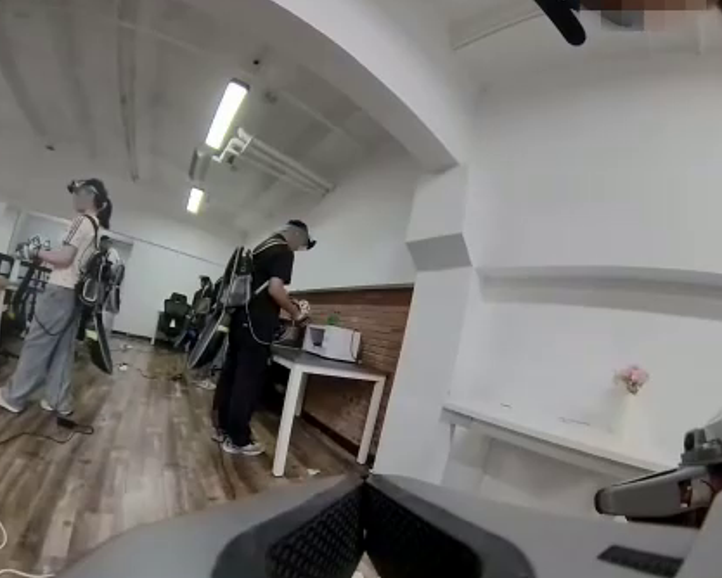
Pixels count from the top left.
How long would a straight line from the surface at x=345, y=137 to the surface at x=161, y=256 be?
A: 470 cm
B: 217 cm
A
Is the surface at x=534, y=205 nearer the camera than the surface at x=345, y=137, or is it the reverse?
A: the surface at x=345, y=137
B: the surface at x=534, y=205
B
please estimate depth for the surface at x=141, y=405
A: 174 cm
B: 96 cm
A
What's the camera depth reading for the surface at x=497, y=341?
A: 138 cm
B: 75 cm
A
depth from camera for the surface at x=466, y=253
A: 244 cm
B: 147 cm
B
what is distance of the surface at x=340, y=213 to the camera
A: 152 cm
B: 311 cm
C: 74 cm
B
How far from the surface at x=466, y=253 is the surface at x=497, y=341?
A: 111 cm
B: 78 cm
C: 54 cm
C
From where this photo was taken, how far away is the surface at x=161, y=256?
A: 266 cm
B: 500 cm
B
